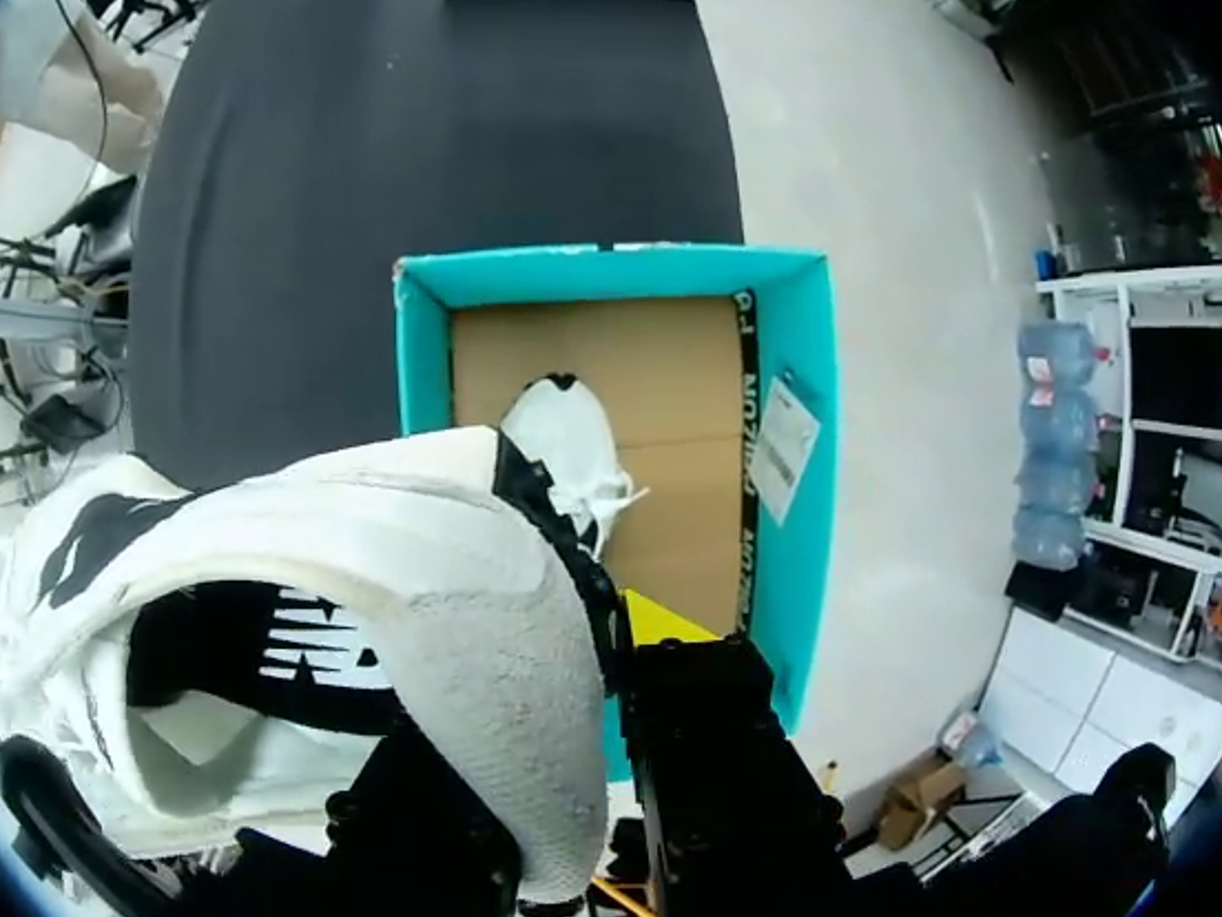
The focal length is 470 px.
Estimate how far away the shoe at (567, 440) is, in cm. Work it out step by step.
Real size ≈ 12.0 cm
Endpoints: (532, 386), (617, 515)
Size in the image = √((617 - 532)² + (515 - 386)²) = 154 px
Distance from the camera = focal length · real size / size in the image = 470 · 12.0 / 154 = 36.6 cm
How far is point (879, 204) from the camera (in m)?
1.293
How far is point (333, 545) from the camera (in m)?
0.067
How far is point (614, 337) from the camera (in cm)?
41.5
